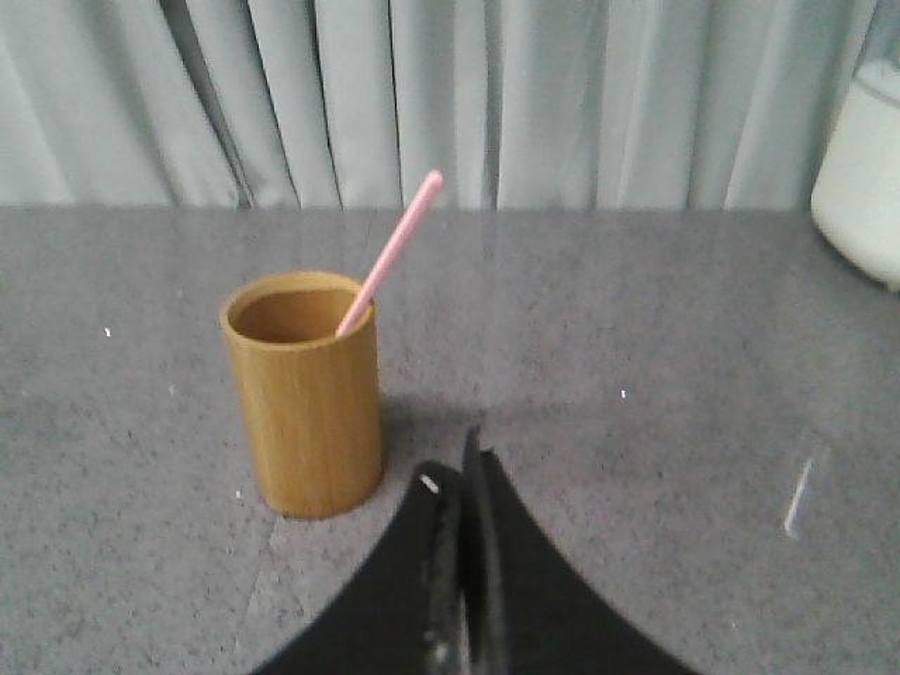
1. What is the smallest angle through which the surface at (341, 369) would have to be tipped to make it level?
About 87 deg
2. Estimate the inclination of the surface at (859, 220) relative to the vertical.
About 1 deg
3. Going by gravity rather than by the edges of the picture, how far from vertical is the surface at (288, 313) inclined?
About 0 deg
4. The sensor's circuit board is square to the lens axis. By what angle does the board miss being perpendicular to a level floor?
About 35 deg
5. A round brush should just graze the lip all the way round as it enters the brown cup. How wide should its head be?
About 8 centimetres
